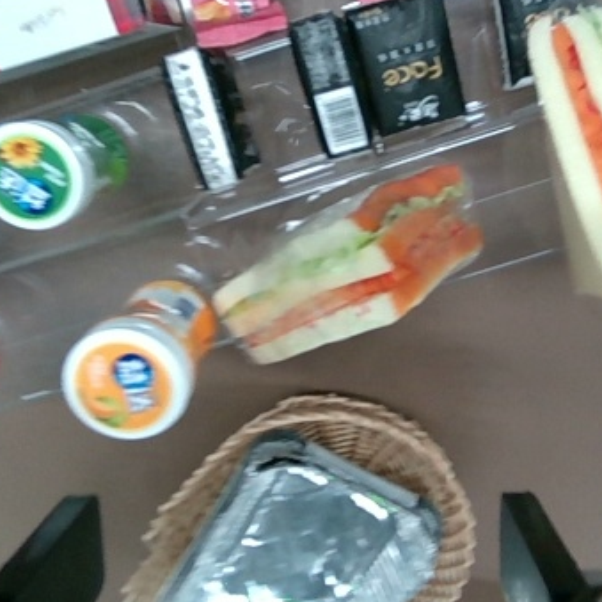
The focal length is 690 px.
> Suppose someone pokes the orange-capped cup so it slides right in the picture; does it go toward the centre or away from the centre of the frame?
toward the centre
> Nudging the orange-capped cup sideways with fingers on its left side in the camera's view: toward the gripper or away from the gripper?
toward the gripper
